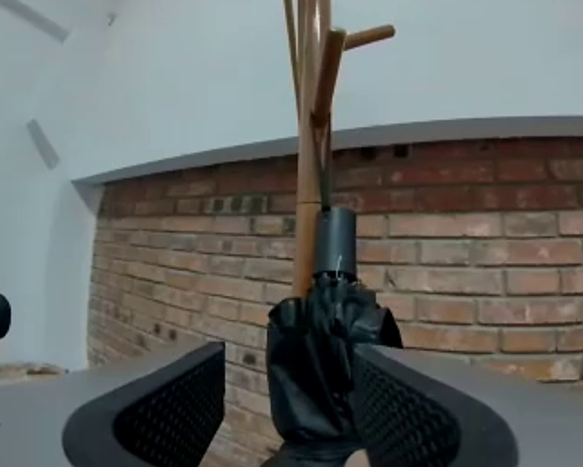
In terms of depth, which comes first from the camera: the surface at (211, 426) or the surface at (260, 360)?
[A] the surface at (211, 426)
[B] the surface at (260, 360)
[A] the surface at (211, 426)
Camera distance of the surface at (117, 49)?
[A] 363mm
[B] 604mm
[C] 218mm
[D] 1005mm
[D] 1005mm
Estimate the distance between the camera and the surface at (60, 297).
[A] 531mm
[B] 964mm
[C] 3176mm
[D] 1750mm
[B] 964mm
